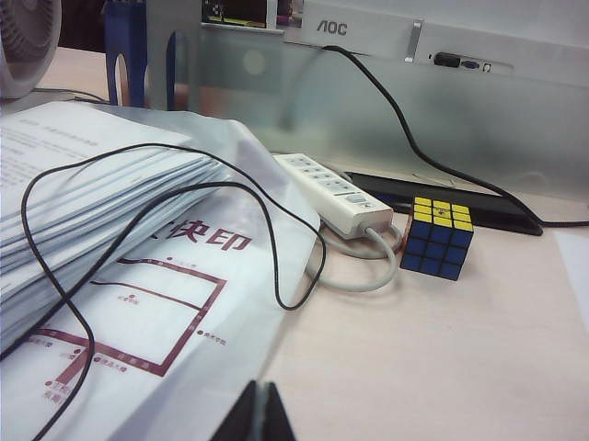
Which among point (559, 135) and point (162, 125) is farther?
point (559, 135)

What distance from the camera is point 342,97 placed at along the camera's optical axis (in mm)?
631

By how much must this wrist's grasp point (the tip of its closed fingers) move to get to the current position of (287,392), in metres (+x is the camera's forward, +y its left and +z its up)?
(0.186, 0.001, -0.077)

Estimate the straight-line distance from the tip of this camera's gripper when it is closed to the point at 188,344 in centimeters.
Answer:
19.7

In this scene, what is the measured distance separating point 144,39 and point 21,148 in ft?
0.62

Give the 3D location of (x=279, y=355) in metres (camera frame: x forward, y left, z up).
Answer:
(0.309, 0.017, -0.099)

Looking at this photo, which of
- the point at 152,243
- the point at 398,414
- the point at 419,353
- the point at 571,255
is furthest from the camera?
the point at 571,255

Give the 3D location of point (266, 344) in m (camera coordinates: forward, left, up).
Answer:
(0.304, 0.026, -0.089)

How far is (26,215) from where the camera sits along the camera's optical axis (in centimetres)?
28.1

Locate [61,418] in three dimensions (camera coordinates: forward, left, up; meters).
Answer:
(0.219, 0.126, -0.103)

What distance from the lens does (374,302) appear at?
37.5 cm

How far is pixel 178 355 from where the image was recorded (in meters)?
0.27

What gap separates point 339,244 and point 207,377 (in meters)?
0.21

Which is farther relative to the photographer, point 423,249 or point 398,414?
point 423,249

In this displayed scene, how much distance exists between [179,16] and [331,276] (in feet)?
1.27

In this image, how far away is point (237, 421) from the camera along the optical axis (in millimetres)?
81

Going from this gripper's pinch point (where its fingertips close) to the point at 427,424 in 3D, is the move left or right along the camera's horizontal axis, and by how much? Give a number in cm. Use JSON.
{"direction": "right", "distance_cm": 9.0}

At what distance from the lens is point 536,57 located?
0.69 m

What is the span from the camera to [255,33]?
606 mm

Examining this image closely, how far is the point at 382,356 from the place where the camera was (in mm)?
320

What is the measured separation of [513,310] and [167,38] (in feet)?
1.63

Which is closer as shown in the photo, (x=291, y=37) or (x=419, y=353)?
(x=419, y=353)

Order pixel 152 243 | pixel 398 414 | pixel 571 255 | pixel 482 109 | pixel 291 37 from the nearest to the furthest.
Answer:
pixel 398 414 < pixel 152 243 < pixel 571 255 < pixel 482 109 < pixel 291 37

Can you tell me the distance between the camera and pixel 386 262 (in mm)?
435

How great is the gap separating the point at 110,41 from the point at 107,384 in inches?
19.39

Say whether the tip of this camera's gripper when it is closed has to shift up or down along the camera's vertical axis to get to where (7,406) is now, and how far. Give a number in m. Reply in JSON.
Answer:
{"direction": "down", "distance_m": 0.059}

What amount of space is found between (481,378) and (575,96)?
0.47m
